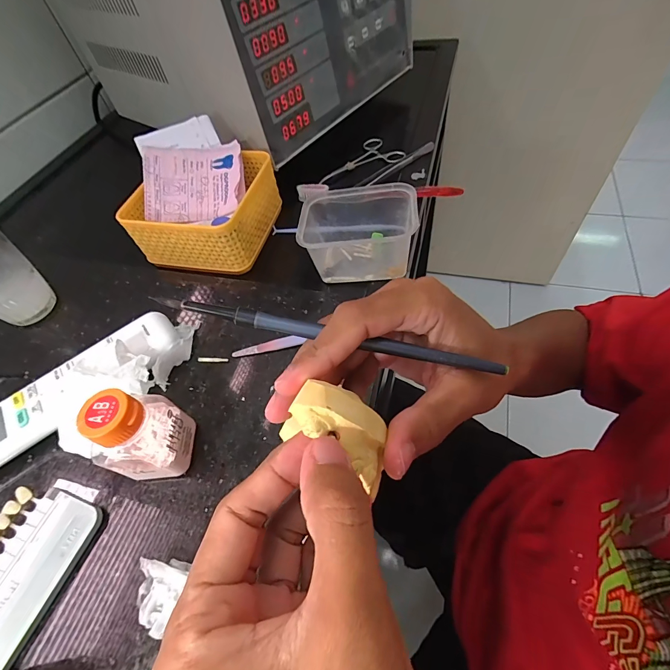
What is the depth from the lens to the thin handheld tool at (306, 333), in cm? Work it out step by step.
Edge pixels: (150, 299), (507, 371)
True size parallel to the image plane ≈ 17.1 cm
Apparent size = √((507 − 150)² + (371 − 299)²) = 364 px
Focal length ≈ 350 px
Distance from the camera = focal length × true size ÷ apparent size = 350 × 17.1 ÷ 364 = 16.4 cm
